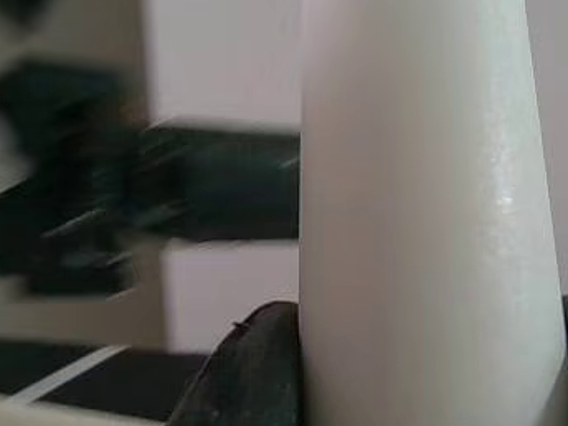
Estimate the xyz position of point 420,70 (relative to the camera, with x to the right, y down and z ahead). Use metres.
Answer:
(0.016, -0.016, 0.076)

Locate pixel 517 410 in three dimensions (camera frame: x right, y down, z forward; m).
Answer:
(0.024, 0.020, 0.065)

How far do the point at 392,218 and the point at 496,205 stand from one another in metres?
0.01

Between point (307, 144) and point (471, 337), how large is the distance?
0.106ft

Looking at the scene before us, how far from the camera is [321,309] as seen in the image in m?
0.08

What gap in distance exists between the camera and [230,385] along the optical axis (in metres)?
0.07

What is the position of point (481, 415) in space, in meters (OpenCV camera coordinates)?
(0.020, 0.020, 0.064)

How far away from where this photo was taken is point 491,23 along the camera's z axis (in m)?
0.08

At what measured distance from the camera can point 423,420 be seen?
0.07 meters

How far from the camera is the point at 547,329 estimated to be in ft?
0.23

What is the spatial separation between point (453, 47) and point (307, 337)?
0.04 meters

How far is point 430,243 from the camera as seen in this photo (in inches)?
2.76

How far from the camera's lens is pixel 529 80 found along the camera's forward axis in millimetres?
80

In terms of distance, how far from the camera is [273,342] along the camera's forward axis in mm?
76

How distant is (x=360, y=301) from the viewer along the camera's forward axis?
72 millimetres
